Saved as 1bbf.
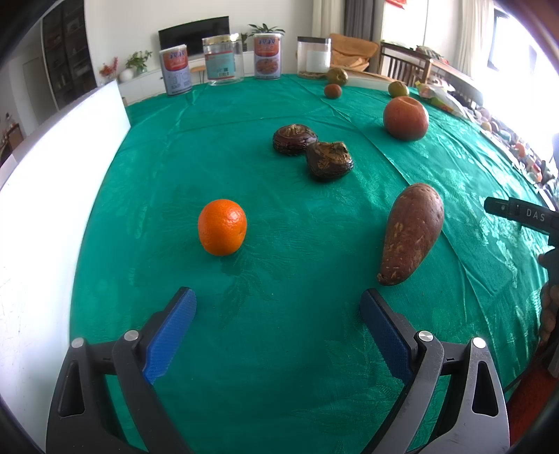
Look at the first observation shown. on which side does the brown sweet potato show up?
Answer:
Right
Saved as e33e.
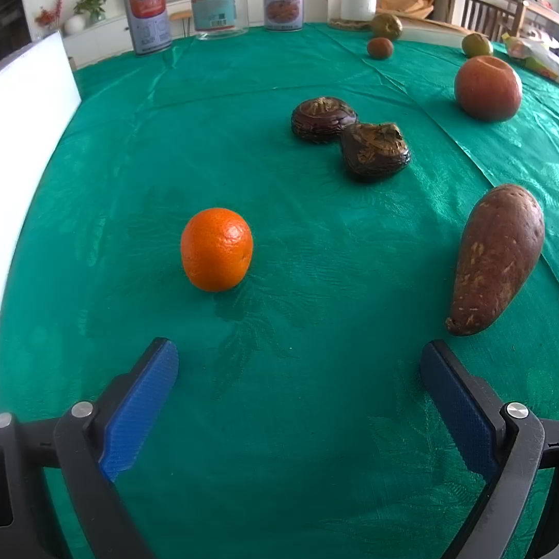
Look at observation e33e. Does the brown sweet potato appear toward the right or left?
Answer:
Right
